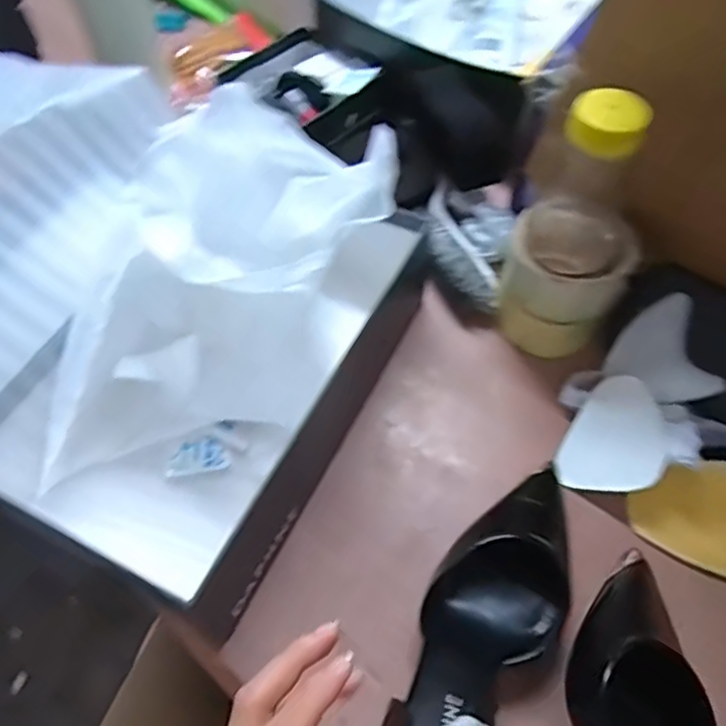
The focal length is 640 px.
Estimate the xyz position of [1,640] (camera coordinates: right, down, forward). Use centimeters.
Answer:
(-60.3, 46.3, 107.1)

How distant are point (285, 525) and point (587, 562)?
0.628 feet

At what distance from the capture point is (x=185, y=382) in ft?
1.529

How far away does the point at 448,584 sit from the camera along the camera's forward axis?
38.1cm

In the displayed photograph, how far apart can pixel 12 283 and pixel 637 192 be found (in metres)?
0.516

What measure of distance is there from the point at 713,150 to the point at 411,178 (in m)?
0.255

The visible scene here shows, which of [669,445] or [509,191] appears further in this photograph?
[509,191]

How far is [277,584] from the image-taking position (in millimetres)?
409

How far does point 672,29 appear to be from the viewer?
1.607 feet

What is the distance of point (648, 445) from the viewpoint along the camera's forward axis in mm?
419

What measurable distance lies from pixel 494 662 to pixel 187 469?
0.232 m

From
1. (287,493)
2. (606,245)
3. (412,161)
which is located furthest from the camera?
(412,161)

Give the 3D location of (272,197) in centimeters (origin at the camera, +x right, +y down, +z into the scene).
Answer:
(-5.8, -10.5, 41.0)

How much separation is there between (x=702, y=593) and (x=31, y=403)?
0.447m

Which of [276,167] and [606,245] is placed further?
[606,245]

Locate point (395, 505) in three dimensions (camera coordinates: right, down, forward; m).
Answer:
(0.022, 0.097, 0.440)

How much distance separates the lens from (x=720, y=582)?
16.31 inches

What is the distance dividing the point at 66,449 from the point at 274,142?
24.3cm

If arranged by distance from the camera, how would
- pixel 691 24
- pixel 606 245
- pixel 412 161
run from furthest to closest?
pixel 412 161
pixel 691 24
pixel 606 245

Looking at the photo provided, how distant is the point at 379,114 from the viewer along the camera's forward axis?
60.2 cm

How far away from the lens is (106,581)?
1125 millimetres

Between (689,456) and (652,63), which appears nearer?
(689,456)

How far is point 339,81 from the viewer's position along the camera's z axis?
61.6cm
